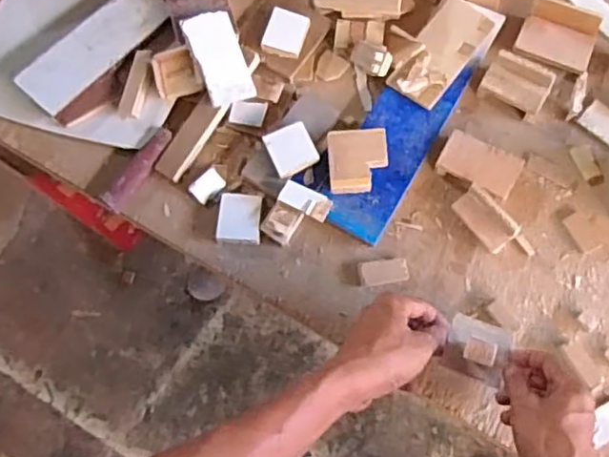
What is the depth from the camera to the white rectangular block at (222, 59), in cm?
72.9
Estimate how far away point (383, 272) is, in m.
0.661
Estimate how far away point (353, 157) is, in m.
0.685
